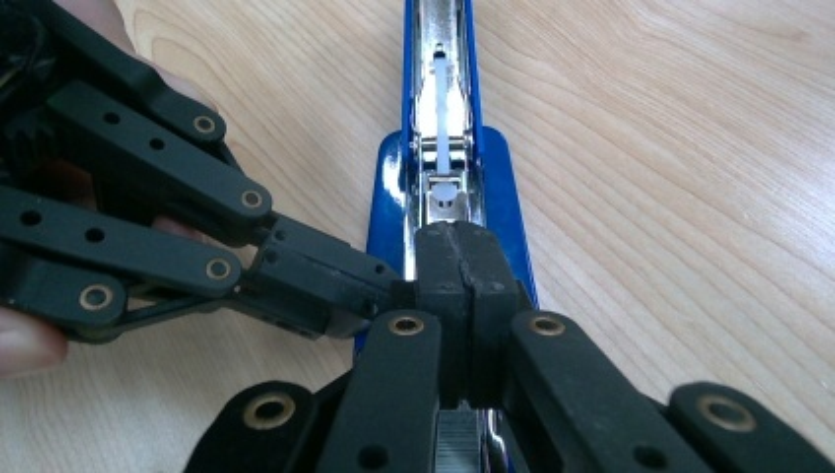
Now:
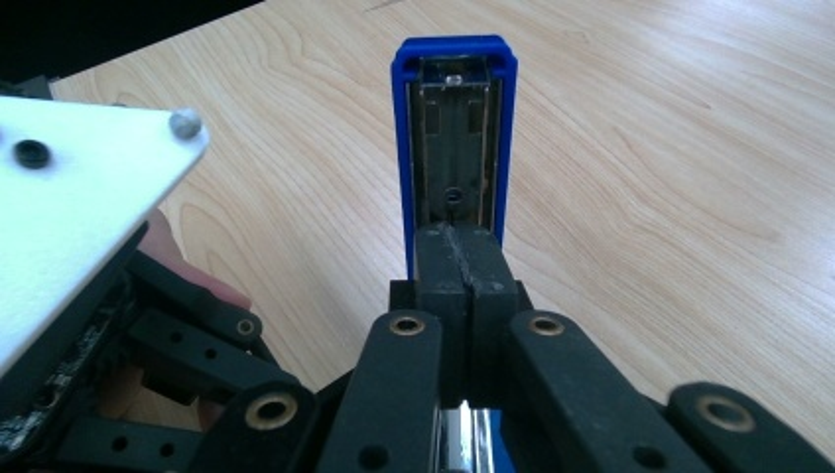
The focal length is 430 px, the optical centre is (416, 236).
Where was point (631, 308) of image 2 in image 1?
[637, 108]
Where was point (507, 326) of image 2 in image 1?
on the gripper
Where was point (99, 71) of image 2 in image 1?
out of view
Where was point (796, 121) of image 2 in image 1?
out of view
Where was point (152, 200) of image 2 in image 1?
moved
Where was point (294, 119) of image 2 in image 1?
out of view
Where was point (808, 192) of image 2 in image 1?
out of view
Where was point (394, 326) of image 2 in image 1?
on the gripper
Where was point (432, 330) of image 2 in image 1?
on the gripper
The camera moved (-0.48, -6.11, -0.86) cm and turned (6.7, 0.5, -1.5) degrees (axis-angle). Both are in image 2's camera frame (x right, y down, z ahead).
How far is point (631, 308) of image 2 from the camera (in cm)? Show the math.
Match in image 1: (637, 108)
Lens distortion: small
Corrected for the turn = (637, 108) rotated by (-6.7, -0.5, 1.5) degrees = (629, 167)
Shift in y = 167 − 308 = -141 px
Pixels from centre = 167 − 236 = -69 px
Depth = (focal length × move down − pixels from centre × move ahead) ÷ shift = (430 × (-6.11) − (-69) × (-0.86)) ÷ (-141) = (-2627.3 − 59.34) ÷ (-141) = -2686.64 ÷ (-141) = 19.1 cm
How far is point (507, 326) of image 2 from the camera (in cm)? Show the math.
Match in image 1: it moves with the camera, so can't triangulate
Depth by eye ≈ 7.4 cm
